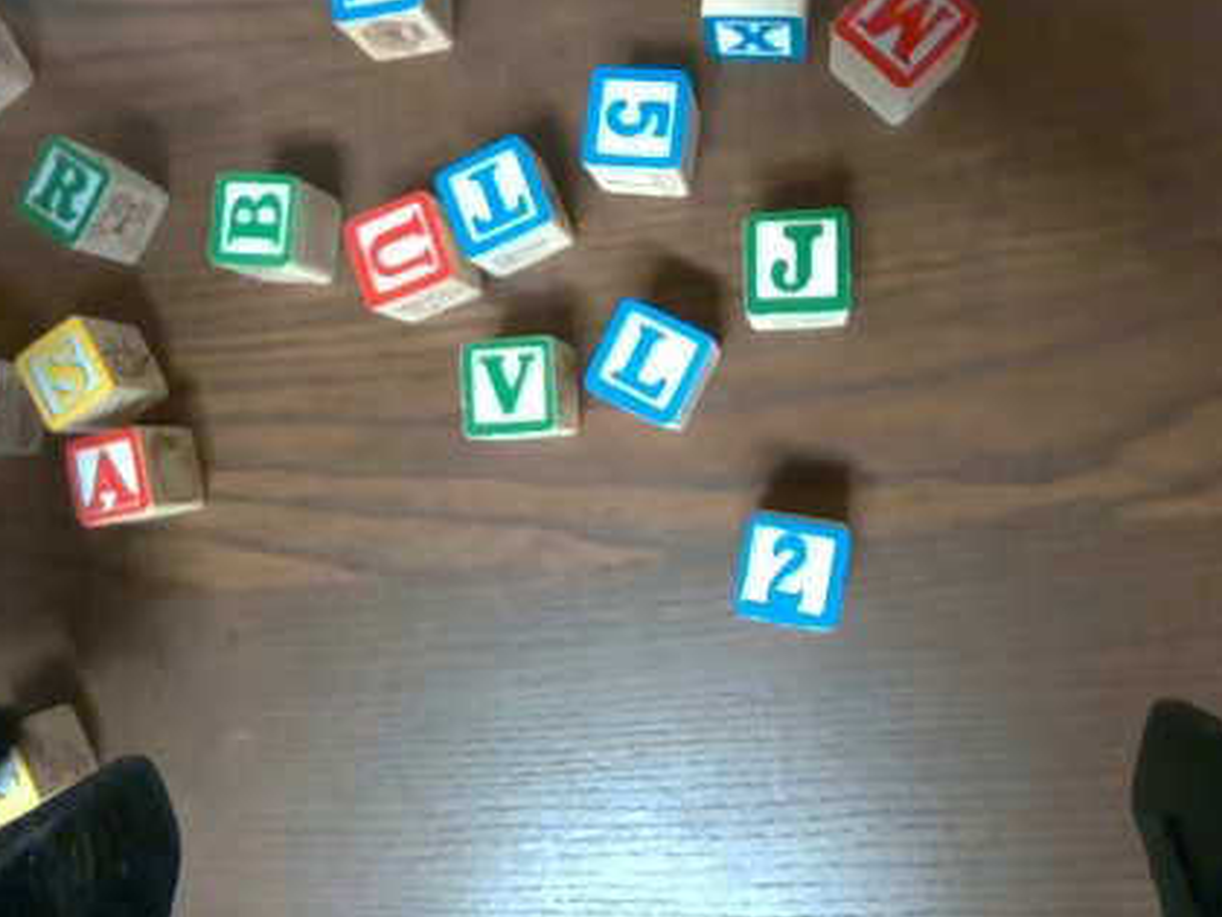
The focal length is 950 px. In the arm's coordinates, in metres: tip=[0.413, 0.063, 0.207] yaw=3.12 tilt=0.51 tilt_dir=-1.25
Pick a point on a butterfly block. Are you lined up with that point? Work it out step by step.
Butterfly block: pixel (94, 205)
Spot straight below the gripper: (745, 616)
Offset right in the picture ≈ -0.219 m
Offset up in the picture ≈ 0.133 m
Picture right, in the arm's axes = (cos(yaw), sin(yaw)) = (cos(3.12), sin(3.12)) = (-1.000, 0.022)
Picture up, in the arm's axes = (-sin(yaw), cos(yaw)) = (-0.022, -1.000)
Move = offset right × picture right + offset up × picture up = -0.219 × (-1.000, 0.022) + 0.133 × (-0.022, -1.000) = (0.216, -0.138) m
Goal = tip + move = (0.413, 0.063) + (0.216, -0.138) = (0.629, -0.075) m
Length of the move = √(0.216² + (-0.138)²) = 0.256 m
Lined up (within 0.02 m)? 0.256 ≥ 0.02, so no
